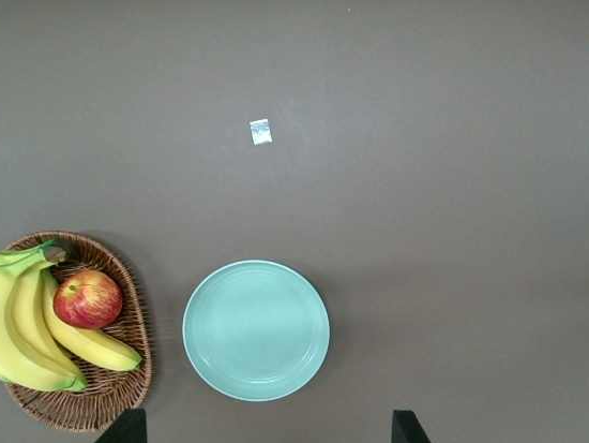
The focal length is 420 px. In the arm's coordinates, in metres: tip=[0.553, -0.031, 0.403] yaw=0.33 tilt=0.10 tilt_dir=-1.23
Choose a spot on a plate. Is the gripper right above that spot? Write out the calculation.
Plate: at (256, 321)
Spot straight below the gripper: (288, 252)
Gap right in the image ≈ -0.048 m
Gap up in the image ≈ -0.096 m
Image right, in the arm's axes = (cos(yaw), sin(yaw)) = (cos(0.33), sin(0.33)) = (0.946, 0.324)
Image up, in the arm's axes = (-sin(yaw), cos(yaw)) = (-0.324, 0.946)
Move = gap right · image right + gap up · image up = -0.048 · (0.946, 0.324) + (-0.096) · (-0.324, 0.946) = (-0.014, -0.106) m
New position = tip + move = (0.553, -0.031) + (-0.014, -0.106) = (0.539, -0.137) m
Distance to move = √((-0.014)² + (-0.106)²) = 0.107 m
Lined up (within 0.02 m)? 0.107 ≥ 0.02, so no
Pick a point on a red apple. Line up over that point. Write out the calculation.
Red apple: at (87, 300)
Spot straight below the gripper: (288, 252)
Gap right in the image ≈ -0.244 m
Gap up in the image ≈ -0.042 m
Image right, in the arm's axes = (cos(yaw), sin(yaw)) = (cos(0.33), sin(0.33)) = (0.946, 0.324)
Image up, in the arm's axes = (-sin(yaw), cos(yaw)) = (-0.324, 0.946)
Move = gap right · image right + gap up · image up = -0.244 · (0.946, 0.324) + (-0.042) · (-0.324, 0.946) = (-0.217, -0.119) m
New position = tip + move = (0.553, -0.031) + (-0.217, -0.119) = (0.336, -0.150) m
Distance to move = √((-0.217)² + (-0.119)²) = 0.247 m
Lined up before the move (within 0.02 m)? 0.247 ≥ 0.02, so no
